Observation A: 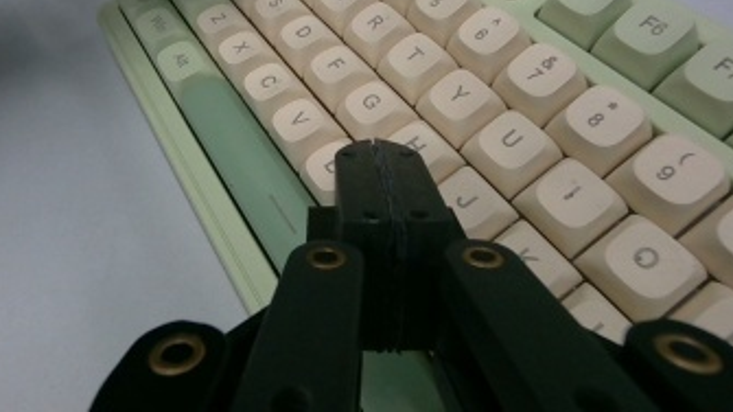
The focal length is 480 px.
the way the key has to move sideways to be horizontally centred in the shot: left.
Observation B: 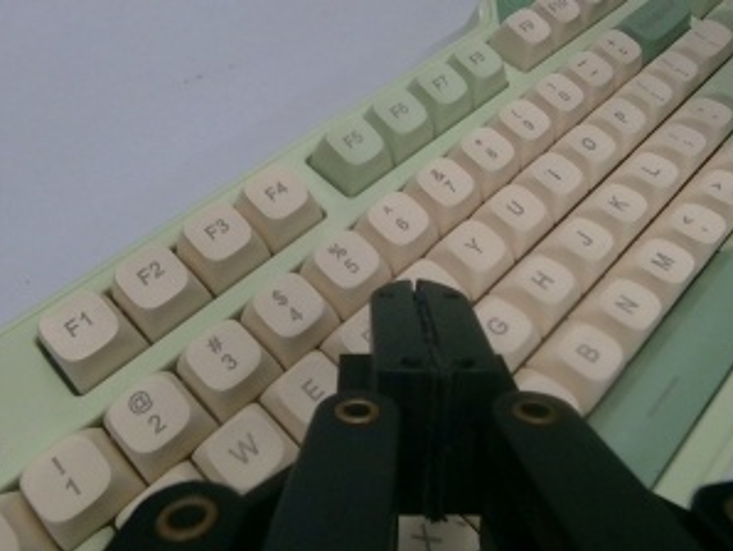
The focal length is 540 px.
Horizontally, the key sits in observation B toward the left.
